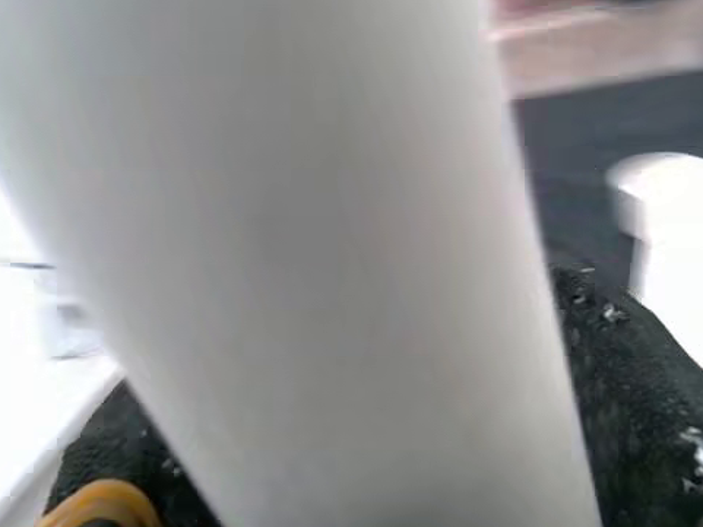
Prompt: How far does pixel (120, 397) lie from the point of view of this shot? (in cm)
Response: 7 centimeters

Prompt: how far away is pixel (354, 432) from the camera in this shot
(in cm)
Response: 5 centimeters

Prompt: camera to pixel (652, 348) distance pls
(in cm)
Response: 7 centimeters

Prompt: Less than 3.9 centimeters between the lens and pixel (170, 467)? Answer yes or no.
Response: no

